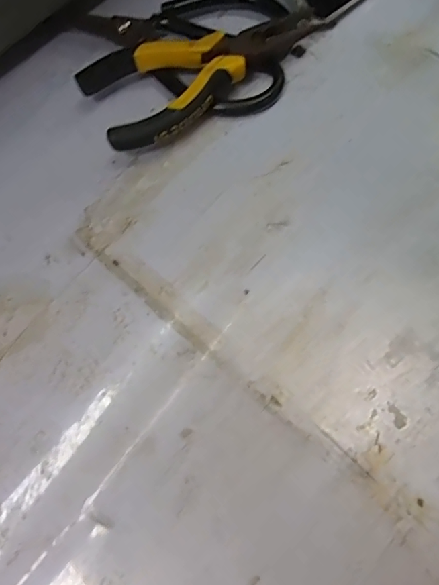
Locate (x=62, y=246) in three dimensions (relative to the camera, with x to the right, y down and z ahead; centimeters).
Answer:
(-9.4, -2.8, 26.6)

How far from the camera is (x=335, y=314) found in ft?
0.798

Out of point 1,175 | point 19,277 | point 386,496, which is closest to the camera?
point 386,496

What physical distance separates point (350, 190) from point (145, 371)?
16.4cm

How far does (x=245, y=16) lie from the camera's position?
0.317 meters

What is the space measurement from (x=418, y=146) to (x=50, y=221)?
0.773 ft

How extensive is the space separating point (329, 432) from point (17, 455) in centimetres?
16.0

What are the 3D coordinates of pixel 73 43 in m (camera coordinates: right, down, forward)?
(-0.104, -0.177, 0.315)

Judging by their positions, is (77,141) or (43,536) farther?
(77,141)

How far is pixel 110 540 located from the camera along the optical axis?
0.212 metres

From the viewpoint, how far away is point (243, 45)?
27.9 centimetres

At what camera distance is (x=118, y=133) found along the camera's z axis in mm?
264

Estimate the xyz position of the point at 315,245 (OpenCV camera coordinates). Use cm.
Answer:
(5.6, -2.7, 26.0)

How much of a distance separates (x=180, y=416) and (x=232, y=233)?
0.109m

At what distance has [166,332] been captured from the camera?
0.246m

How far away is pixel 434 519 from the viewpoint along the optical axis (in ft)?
0.686

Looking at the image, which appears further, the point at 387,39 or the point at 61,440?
the point at 387,39

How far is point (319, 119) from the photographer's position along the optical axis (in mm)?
289

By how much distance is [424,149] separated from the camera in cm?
28.0

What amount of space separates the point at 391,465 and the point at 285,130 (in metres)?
0.206

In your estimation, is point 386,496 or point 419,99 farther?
point 419,99

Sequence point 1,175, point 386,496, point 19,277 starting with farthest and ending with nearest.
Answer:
1. point 1,175
2. point 19,277
3. point 386,496

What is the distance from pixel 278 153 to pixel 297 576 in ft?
0.761
